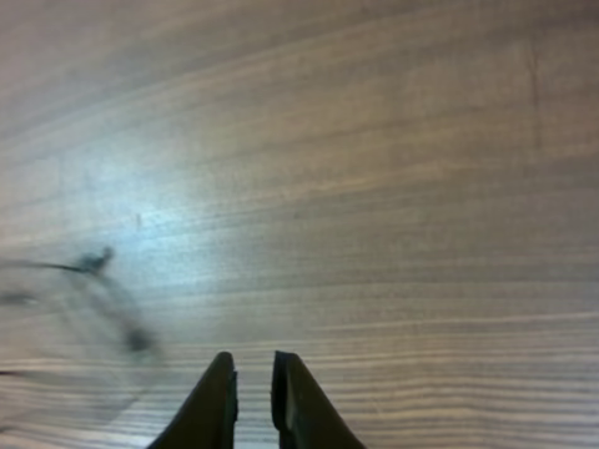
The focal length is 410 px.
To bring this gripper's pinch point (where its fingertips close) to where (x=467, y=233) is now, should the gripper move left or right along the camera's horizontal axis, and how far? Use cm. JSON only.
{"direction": "right", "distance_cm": 14.5}

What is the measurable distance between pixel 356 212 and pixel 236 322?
0.154m

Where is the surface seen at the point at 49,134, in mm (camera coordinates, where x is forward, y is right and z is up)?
(454, -299, 108)

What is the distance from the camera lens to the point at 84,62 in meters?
0.447

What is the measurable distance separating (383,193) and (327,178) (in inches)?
2.02

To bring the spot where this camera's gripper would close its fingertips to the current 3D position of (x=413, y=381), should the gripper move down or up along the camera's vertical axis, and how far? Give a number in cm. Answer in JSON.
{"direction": "down", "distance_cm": 9.6}

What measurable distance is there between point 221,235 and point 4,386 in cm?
34.0

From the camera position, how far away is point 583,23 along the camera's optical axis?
1.091ft

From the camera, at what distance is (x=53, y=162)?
45.1 cm

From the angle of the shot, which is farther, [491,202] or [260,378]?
[260,378]

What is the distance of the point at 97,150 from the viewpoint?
43.6 centimetres

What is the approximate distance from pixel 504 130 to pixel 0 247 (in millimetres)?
558

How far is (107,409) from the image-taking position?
0.417m

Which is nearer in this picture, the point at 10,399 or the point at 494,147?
the point at 494,147

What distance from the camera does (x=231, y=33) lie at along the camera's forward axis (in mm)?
404

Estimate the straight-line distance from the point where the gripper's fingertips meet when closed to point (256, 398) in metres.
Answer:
0.314

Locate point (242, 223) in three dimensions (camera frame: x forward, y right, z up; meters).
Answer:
(0.391, -0.056, 0.001)

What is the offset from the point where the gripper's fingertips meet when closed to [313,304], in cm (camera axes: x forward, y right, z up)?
(27.7, 2.2, -3.8)

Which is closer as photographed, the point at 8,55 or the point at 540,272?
the point at 540,272

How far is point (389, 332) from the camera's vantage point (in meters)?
0.354

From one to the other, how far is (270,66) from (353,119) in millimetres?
99

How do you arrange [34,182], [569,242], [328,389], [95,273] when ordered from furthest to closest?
[34,182] → [95,273] → [328,389] → [569,242]

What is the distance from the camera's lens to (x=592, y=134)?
0.328 m

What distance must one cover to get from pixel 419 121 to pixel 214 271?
23.4cm

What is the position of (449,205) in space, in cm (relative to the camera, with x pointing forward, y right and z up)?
(34.8, 12.3, 1.6)

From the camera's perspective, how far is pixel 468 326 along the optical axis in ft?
1.118

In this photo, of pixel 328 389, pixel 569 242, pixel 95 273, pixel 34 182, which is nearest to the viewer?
pixel 569 242
